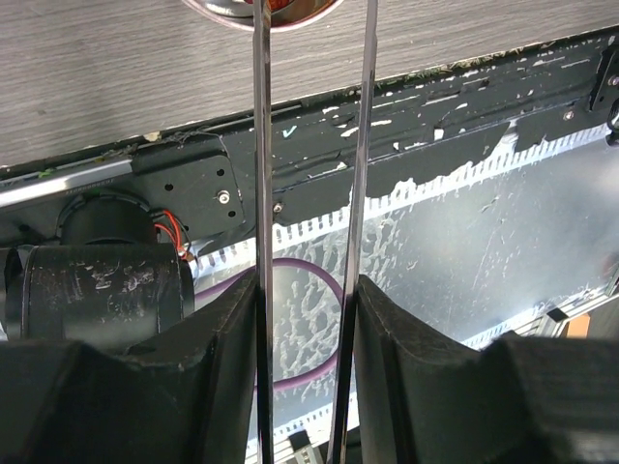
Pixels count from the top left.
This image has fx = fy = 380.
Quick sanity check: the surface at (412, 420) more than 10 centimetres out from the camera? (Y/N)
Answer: N
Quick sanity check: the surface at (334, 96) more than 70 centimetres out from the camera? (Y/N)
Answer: N
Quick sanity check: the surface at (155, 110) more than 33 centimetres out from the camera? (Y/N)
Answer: N
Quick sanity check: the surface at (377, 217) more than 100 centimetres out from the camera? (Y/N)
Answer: N
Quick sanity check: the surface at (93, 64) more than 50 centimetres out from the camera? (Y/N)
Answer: N
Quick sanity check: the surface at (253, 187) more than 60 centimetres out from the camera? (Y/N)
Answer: N
